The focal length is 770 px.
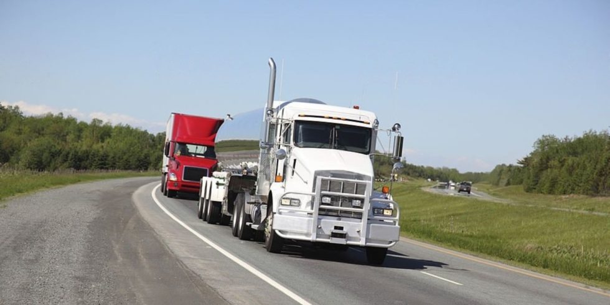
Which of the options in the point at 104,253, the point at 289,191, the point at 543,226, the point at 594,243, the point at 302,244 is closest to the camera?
the point at 104,253

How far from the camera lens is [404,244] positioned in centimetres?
2420

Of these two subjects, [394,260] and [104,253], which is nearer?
[104,253]

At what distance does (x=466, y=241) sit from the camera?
28.7 m

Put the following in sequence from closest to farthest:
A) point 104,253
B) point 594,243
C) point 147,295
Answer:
point 147,295 < point 104,253 < point 594,243

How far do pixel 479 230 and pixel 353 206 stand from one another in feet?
115

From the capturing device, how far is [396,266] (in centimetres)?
1741

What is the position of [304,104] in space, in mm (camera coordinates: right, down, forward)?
(-22, -1139, 18422)

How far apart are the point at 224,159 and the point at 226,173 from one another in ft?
9.66

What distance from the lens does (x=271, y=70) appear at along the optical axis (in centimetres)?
2069

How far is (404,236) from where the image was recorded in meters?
29.0

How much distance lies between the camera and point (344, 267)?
16.2 metres

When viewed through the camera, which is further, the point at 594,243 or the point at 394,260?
the point at 594,243

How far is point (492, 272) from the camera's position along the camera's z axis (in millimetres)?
17969

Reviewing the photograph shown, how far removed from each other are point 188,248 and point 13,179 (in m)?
28.5

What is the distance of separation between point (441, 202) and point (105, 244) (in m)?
64.9

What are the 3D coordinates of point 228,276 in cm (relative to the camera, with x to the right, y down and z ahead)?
(-127, 206, 1277)

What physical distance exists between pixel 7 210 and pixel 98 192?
602 inches

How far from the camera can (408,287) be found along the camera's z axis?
13.6 metres

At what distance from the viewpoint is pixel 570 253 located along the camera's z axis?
98.5ft

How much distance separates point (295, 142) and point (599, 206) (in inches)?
2194

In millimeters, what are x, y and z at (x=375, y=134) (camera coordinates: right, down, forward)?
(1681, -426, 18484)

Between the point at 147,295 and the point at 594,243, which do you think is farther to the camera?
the point at 594,243
